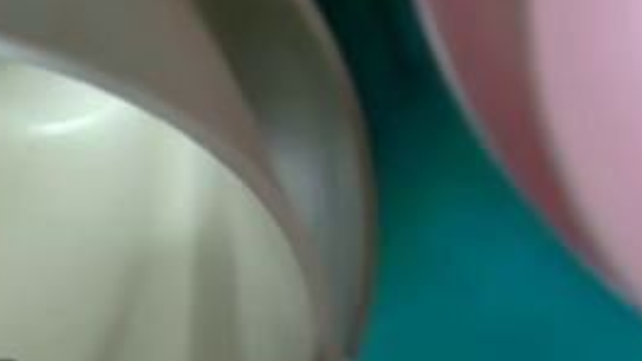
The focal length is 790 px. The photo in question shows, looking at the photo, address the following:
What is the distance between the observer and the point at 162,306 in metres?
0.124

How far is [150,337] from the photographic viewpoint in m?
0.120

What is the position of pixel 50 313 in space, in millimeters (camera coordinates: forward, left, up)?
(127, 45, -22)

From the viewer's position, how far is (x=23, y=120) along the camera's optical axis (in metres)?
0.145

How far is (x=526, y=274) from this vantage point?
0.155 m

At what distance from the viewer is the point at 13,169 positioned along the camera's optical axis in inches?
5.56

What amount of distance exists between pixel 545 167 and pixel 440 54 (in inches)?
1.01

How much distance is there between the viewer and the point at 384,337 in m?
0.162

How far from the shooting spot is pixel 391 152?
155 millimetres

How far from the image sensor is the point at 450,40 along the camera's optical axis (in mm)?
129

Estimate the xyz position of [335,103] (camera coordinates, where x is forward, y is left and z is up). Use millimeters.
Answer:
(144, -2, 14)

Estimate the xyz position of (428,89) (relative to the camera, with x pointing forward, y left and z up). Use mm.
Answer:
(151, -19, 17)

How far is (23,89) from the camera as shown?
14.4cm

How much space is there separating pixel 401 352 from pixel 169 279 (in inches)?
2.18

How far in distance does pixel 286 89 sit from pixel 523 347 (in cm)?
6.5
